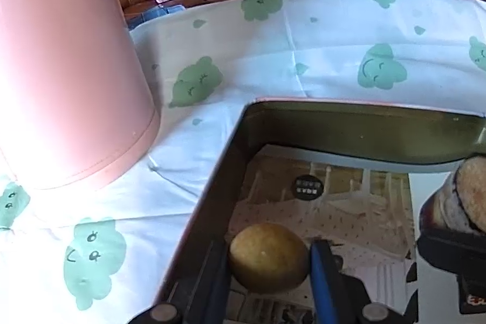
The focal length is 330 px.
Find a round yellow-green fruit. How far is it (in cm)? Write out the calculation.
Pixel: (268, 256)
Endpoints: (230, 261), (308, 255)
Span in the image = sqrt((308 - 230)^2 + (261 - 255)^2) = 78 px
Actual span ≈ 2.7 cm
Distance from the camera = focal length * actual span / span in the image = 330 * 2.7 / 78 = 11.4 cm
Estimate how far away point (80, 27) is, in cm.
16.4
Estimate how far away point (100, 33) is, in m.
0.180
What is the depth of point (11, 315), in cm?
13.5
